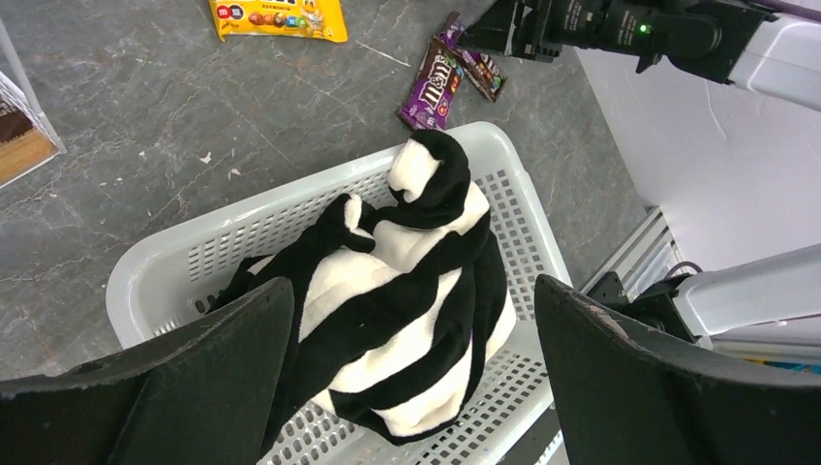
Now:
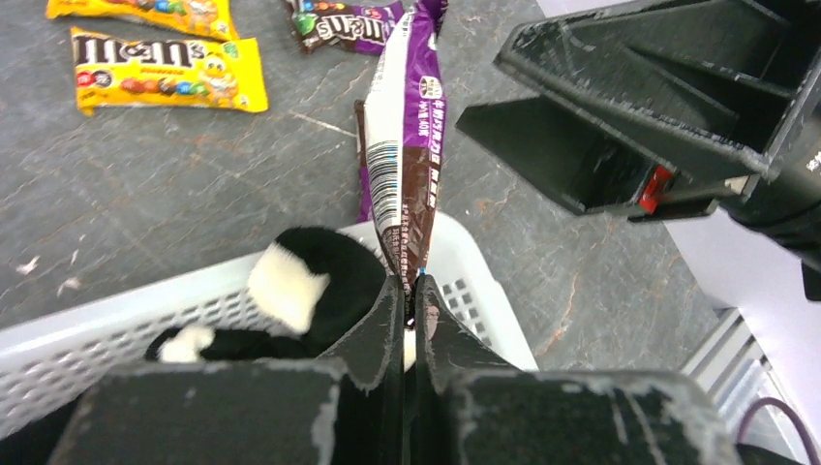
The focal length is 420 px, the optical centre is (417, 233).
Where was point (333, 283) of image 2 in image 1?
[444, 165]
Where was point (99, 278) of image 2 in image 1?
[252, 168]
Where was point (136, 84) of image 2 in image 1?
[259, 17]
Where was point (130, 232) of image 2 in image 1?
[264, 135]
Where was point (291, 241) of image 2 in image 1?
[423, 138]
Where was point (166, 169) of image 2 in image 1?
[279, 86]
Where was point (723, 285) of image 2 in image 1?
[651, 187]
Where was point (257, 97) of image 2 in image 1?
[338, 30]
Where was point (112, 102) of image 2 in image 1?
[238, 31]
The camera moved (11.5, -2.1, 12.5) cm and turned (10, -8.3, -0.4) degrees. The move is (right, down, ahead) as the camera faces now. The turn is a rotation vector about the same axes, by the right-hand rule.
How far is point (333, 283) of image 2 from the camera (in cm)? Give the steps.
In image 1: (444, 165)
Lens distortion: small
Without the rotation = (444, 165) rotated by (-10, 8.3, 0.4) degrees = (506, 239)
Shift in x = 506 − 333 = 173 px
Pixels from centre = 506 − 417 = 89 px
Depth = (focal length × move right − pixels from centre × move ahead) / shift = (420 × 11.5 − 89 × 12.5) / 173 = (4830 − 1112.5) / 173 = 3717.5 / 173 = 21.5 cm
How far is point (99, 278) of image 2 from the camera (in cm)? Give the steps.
In image 1: (252, 168)
Lens distortion: small
Without the rotation = (252, 168) rotated by (-10, 8.3, 0.4) degrees = (321, 242)
Shift in x = 321 − 99 = 222 px
Pixels from centre = 321 − 417 = -96 px
Depth = (focal length × move right − pixels from centre × move ahead) / shift = (420 × 11.5 − (-96) × 12.5) / 222 = (4830 − (-1200)) / 222 = 6030 / 222 = 27.2 cm
